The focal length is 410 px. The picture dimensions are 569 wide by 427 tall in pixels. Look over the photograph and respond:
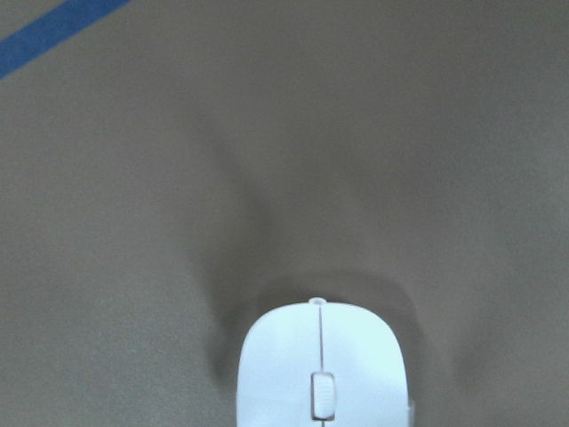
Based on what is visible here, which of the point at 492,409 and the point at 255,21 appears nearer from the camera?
the point at 255,21

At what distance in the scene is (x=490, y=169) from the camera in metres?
0.145

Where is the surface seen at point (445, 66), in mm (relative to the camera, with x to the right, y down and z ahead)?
(54, -50, 138)

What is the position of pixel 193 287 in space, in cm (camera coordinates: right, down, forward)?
(-3.4, 2.7, 15.5)

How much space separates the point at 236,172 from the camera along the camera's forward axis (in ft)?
0.482

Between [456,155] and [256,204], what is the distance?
0.073m

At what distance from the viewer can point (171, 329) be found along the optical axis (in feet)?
0.517

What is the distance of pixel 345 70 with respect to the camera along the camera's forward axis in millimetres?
139

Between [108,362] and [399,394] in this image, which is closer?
[399,394]

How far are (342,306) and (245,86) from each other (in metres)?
0.082

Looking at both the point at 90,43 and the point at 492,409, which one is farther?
the point at 492,409

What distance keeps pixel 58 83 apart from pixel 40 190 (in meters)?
0.039

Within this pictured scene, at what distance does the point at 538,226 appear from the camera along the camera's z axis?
0.149 meters

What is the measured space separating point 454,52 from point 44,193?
0.498 ft

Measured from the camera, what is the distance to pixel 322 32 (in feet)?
0.448

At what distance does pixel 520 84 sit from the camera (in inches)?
5.48

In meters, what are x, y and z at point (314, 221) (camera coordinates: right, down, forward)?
(0.011, 0.002, 0.150)

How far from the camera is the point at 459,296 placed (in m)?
0.154

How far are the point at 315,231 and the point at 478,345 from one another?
0.251ft

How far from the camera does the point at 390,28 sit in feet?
0.446

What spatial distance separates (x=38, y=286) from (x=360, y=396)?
12.3 cm
